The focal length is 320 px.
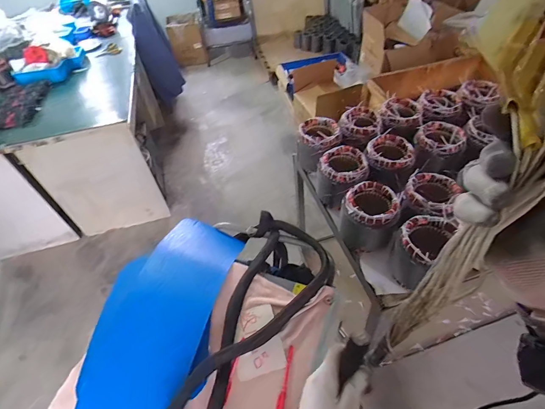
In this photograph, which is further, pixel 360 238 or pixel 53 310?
pixel 53 310

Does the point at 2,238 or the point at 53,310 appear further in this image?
the point at 2,238

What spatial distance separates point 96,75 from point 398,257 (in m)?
2.590

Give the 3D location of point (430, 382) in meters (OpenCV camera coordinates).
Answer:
(0.709, 0.797, 1.427)

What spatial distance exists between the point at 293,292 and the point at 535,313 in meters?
0.573

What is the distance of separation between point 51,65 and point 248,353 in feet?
8.000

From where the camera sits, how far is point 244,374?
680 millimetres

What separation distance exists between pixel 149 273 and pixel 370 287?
605 mm

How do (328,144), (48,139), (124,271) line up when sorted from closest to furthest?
(124,271)
(328,144)
(48,139)

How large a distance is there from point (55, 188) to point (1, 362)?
1033 mm

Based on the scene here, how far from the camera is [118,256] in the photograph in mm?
2303

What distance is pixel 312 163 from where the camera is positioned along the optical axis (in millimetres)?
1174

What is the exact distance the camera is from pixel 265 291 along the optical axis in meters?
0.804

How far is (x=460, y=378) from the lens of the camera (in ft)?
4.636

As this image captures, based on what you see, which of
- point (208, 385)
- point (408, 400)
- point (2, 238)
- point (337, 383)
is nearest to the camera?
point (337, 383)

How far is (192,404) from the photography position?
25.03 inches

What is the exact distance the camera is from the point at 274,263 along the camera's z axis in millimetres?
1210

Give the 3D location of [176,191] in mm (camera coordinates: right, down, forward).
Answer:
(-845, -114, 2799)

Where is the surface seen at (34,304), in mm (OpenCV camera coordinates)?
(-1427, 600, 1903)

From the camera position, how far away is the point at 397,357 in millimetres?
1433

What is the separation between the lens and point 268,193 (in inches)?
99.79

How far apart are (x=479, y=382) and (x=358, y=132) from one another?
1.224m

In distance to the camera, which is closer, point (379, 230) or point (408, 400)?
point (379, 230)
